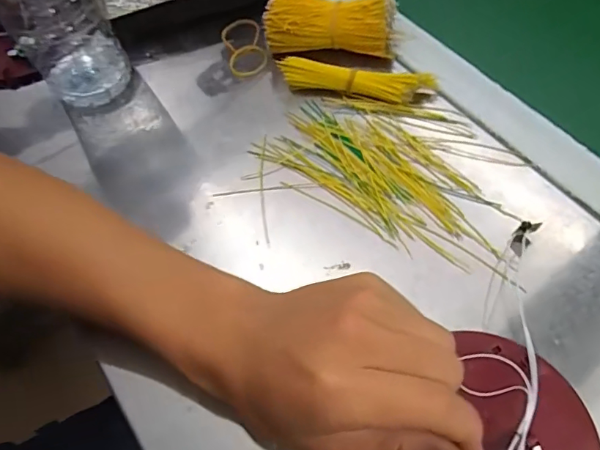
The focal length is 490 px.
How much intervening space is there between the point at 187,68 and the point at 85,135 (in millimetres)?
107

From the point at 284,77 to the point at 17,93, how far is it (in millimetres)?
245

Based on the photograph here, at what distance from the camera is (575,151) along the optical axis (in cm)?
32.1

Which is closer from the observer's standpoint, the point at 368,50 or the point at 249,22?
the point at 368,50

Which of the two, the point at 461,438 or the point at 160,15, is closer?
the point at 461,438

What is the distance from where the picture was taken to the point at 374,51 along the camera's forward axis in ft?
1.258

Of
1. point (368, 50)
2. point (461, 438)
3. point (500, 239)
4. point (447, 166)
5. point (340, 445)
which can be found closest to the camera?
point (461, 438)

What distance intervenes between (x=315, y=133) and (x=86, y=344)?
0.667 feet

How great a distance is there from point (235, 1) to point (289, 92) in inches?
4.27

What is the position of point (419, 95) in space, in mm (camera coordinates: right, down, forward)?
(93, -100, 370)

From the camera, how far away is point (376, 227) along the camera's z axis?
31.6 centimetres

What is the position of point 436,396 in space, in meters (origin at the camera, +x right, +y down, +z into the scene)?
(0.055, 0.068, 0.189)

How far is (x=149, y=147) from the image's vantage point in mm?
463

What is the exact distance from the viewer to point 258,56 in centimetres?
41.0

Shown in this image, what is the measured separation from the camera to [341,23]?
0.381 meters

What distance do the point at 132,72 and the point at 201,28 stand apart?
0.239 feet

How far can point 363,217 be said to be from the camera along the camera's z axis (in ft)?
1.060

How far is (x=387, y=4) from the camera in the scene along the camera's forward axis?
371 millimetres

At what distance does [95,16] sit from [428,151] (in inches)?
10.79

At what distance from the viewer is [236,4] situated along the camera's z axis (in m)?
0.439

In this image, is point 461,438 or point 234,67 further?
point 234,67

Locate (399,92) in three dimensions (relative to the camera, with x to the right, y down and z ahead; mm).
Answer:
(76, -99, 360)

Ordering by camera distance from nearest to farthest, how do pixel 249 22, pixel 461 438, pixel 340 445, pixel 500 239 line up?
pixel 461 438 < pixel 340 445 < pixel 500 239 < pixel 249 22
